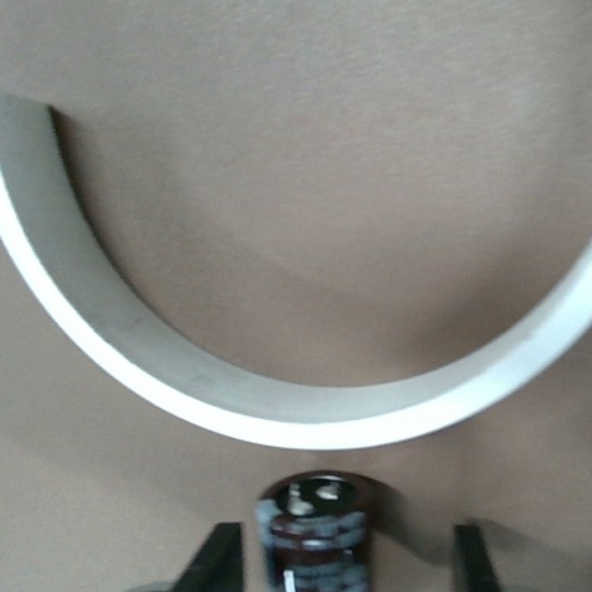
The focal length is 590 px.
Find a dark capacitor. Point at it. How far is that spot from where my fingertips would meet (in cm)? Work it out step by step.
Where the fingertips would meet: at (345, 573), depth ≈ 16.4 cm
Dark capacitor: at (322, 580), depth ≈ 14.5 cm
Forward = object depth - fingertip depth = 14.5 - 16.4 = -1.9 cm
Right of the fingertips ≈ -0.5 cm
Down from the fingertips ≈ -0.6 cm
Total distance = sqrt(forward^2 + right^2 + down^2) = sqrt((-1.9)^2 + (-0.5)^2 + (-0.6)^2) = 2.1 cm
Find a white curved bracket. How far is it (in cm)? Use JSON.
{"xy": [304, 414], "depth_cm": 14.1}
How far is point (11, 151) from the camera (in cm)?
14.2
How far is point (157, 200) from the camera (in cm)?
15.5
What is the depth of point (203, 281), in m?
0.158
